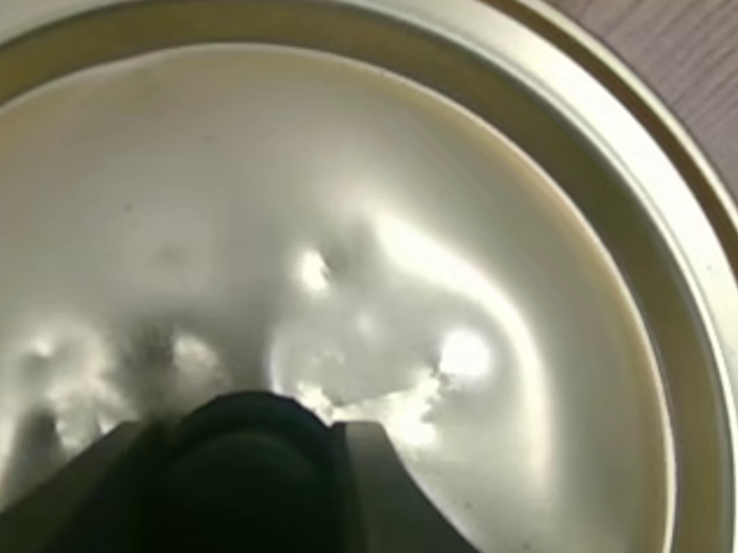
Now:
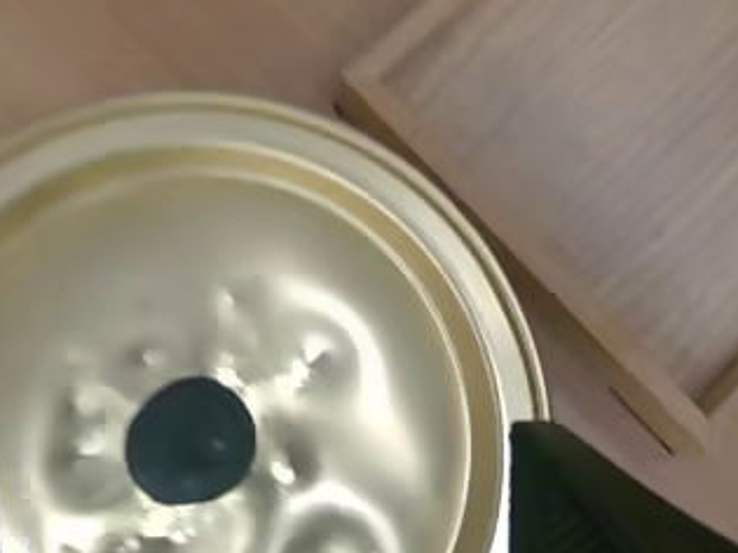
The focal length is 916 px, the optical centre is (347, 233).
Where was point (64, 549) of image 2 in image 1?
out of view
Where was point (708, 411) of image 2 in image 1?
out of view
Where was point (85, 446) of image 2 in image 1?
hidden
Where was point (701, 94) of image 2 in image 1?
out of view
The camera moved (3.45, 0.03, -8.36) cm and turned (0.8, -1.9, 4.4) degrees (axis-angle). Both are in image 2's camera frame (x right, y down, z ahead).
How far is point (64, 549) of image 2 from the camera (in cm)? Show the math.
In image 1: out of view, so can't triangulate
Depth by eye ≈ 20.3 cm
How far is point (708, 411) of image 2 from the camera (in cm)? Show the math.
In image 1: out of view, so can't triangulate
Depth by eye ≈ 27.5 cm
